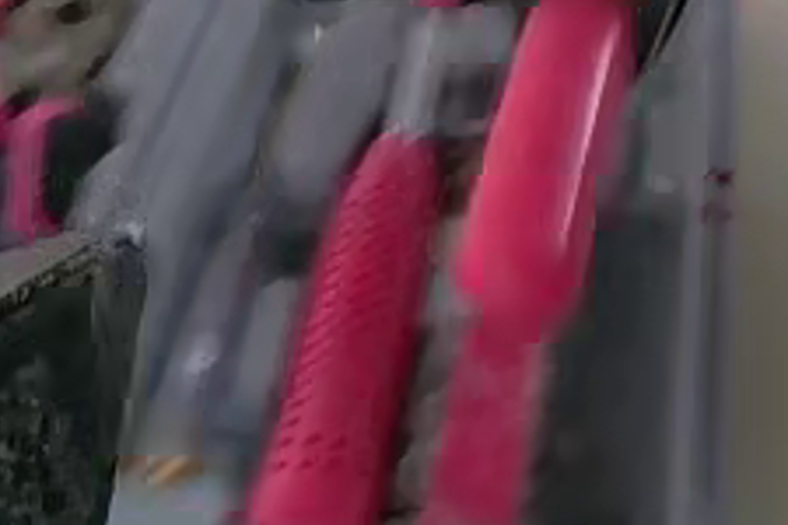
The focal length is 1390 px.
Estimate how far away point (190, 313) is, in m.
0.27
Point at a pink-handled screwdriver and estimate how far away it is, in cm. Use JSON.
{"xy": [323, 484], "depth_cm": 23.4}
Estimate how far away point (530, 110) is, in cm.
23.2
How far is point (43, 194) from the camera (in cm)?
28.4
